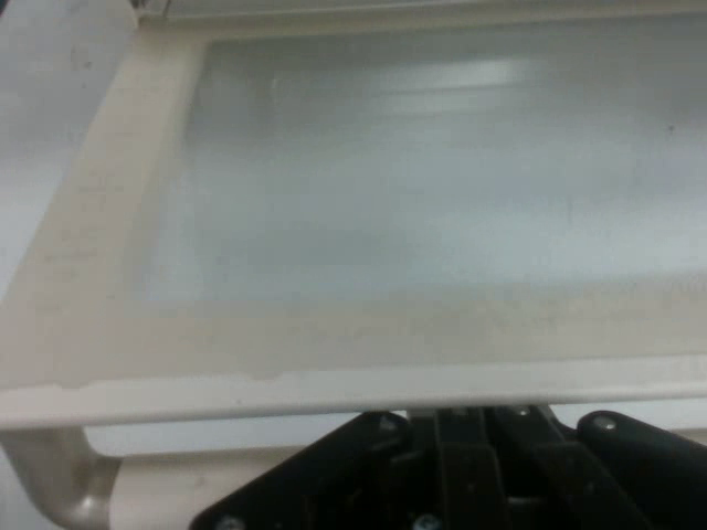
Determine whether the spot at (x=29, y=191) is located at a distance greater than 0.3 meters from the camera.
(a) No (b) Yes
(b) Yes
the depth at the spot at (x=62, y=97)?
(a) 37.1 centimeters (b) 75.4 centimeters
(a) 37.1 centimeters
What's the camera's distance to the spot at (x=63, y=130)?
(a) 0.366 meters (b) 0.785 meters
(a) 0.366 meters
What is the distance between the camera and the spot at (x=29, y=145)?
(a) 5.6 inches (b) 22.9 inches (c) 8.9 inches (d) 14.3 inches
(d) 14.3 inches
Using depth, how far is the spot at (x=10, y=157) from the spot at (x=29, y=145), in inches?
0.5 inches.
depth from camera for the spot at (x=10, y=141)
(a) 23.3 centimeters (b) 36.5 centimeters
(b) 36.5 centimeters
